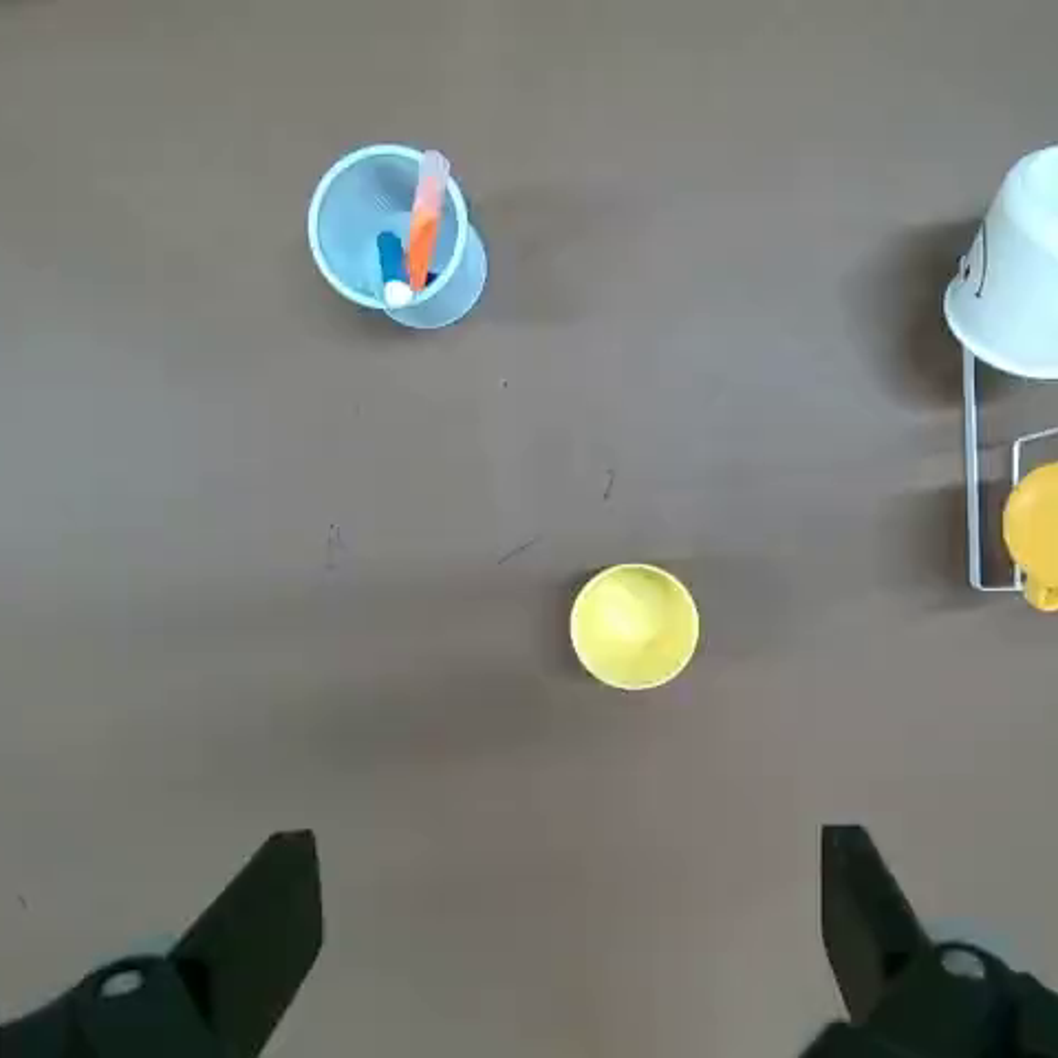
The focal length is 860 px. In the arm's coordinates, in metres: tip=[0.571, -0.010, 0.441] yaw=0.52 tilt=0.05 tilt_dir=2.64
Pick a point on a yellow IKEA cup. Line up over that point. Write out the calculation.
Yellow IKEA cup: pixel (633, 629)
Spot straight below the gripper: (629, 573)
Offset right in the picture ~ 0.002 m
Offset up in the picture ~ -0.039 m
Picture right, in the arm's axes = (cos(yaw), sin(yaw)) = (cos(0.52), sin(0.52)) = (0.868, 0.497)
Picture up, in the arm's axes = (-sin(yaw), cos(yaw)) = (-0.497, 0.868)
Move = offset right * picture right + offset up * picture up = 0.002 * (0.868, 0.497) + (-0.039) * (-0.497, 0.868) = (0.021, -0.033) m
Goal = tip + move = (0.571, -0.010) + (0.021, -0.033) = (0.592, -0.043) m
Distance to move = sqrt(0.021**2 + (-0.033)**2) = 0.039 m
Lined up before moving (within 0.02 m)? 0.039 >= 0.02, so no
